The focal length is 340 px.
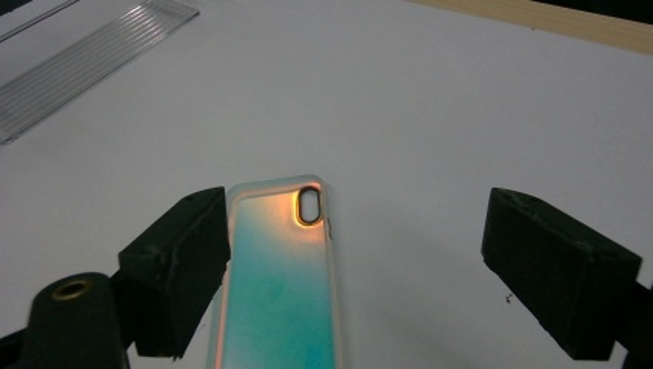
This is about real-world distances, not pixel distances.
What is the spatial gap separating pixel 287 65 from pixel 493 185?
0.719 feet

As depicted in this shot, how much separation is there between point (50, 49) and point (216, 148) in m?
0.288

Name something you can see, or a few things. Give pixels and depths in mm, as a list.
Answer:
- phone case (285, 292): 206 mm

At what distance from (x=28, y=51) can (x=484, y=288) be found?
1.740 feet

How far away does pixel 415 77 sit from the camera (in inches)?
11.92

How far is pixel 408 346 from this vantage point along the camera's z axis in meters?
0.183

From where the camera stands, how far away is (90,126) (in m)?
0.310

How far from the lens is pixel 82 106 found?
32.7cm

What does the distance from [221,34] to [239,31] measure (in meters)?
0.021

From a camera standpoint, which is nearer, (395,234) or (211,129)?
(395,234)

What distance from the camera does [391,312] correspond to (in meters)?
0.194

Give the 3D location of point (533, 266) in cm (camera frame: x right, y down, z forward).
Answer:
(4.8, 1.9, 7.7)

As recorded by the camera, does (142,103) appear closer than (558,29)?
Yes

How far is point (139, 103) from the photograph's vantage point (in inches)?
12.64

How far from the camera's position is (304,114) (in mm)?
291

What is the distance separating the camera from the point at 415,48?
0.326 metres

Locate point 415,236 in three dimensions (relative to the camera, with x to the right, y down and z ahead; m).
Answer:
(0.058, 0.034, 0.218)

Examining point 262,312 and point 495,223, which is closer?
point 495,223
